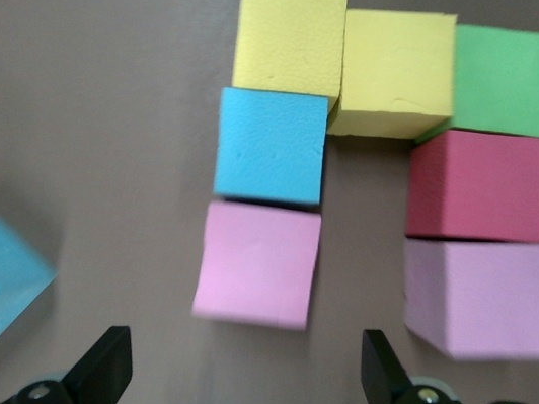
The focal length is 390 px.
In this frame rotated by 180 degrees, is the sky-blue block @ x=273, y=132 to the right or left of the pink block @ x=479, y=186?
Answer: Right.
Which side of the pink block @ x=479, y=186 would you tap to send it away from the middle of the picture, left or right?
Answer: Left.
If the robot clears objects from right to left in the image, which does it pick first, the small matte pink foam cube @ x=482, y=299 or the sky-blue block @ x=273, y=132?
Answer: The small matte pink foam cube.
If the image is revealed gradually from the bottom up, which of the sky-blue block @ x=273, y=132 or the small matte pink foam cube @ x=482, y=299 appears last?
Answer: The sky-blue block.
